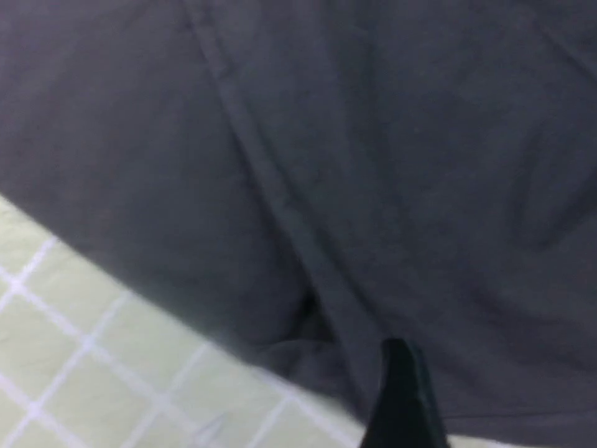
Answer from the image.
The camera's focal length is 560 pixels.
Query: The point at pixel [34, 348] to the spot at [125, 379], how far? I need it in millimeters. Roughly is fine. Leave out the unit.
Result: 49
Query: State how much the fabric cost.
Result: Can't tell from the photo.
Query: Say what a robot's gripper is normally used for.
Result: It is normally used for grasping and holding objects.
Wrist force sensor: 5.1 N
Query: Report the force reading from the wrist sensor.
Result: The wrist force sensor reads 5.1 N.
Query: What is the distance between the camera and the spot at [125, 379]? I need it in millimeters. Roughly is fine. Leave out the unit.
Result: 283
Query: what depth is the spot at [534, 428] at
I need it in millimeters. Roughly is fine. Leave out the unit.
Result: 262
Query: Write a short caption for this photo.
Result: A dark, creased piece of fabric lies on a pale surface with a grid of light lines.
